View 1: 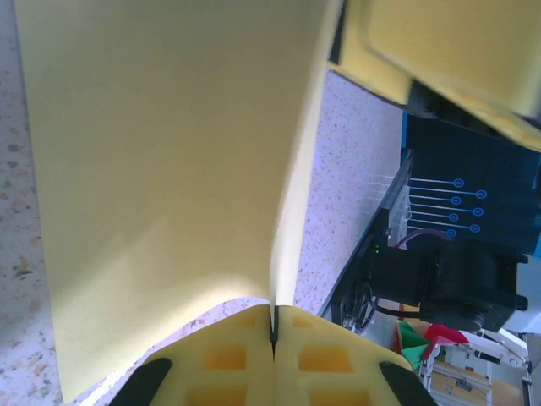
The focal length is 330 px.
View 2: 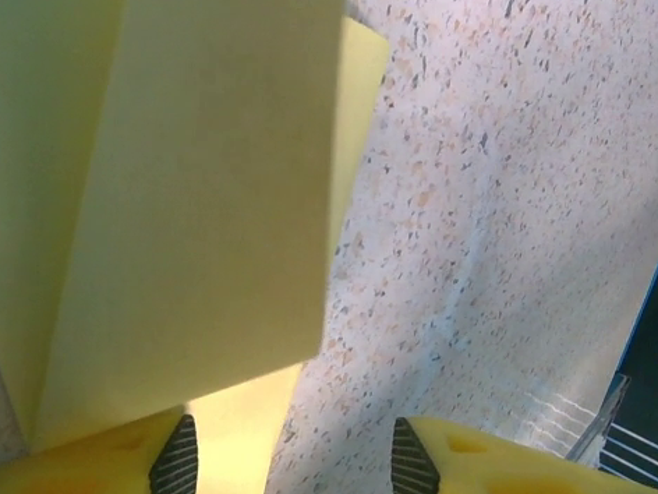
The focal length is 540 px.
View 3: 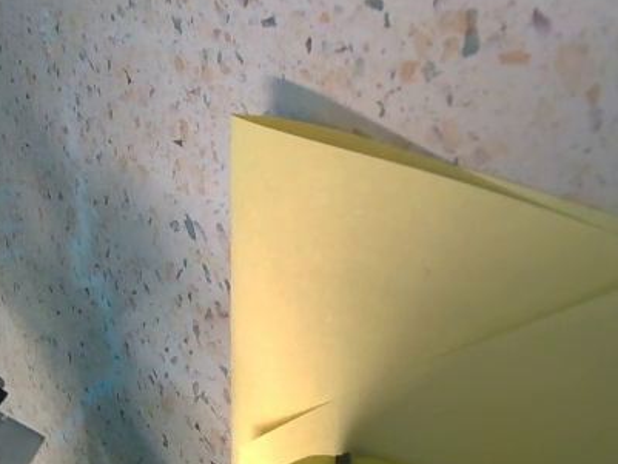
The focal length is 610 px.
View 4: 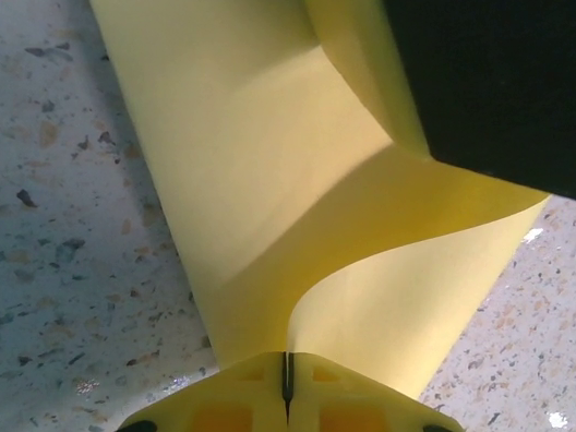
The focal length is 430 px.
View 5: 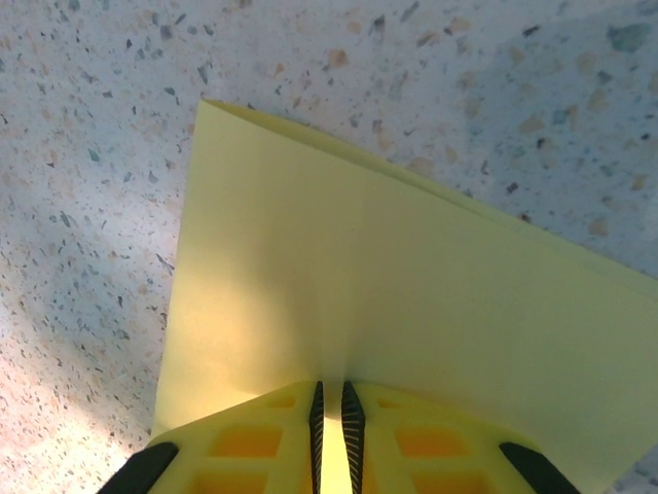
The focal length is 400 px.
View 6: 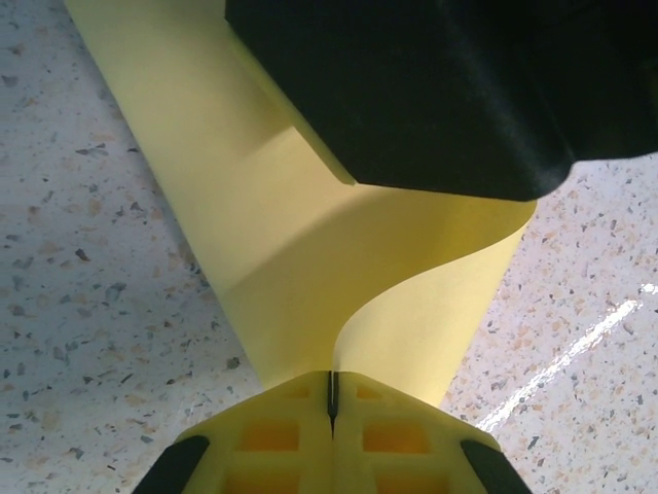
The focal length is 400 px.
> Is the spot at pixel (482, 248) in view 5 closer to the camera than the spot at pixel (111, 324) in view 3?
Yep
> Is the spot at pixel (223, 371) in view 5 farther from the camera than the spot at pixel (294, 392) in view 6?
Yep
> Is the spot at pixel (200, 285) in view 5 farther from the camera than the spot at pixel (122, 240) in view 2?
Yep
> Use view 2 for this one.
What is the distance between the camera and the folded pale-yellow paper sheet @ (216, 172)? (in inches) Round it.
3 inches
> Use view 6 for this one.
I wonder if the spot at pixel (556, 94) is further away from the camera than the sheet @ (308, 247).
Nope
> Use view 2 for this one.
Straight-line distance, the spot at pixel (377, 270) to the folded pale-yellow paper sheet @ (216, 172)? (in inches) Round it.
2 inches
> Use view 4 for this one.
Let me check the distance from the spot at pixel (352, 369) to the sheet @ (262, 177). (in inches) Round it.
2 inches
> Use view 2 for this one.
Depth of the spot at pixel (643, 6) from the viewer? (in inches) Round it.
8 inches
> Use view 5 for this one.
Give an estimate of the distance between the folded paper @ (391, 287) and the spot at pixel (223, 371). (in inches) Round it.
2 inches
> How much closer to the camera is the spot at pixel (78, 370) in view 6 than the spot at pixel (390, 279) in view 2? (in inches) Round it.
1 inch
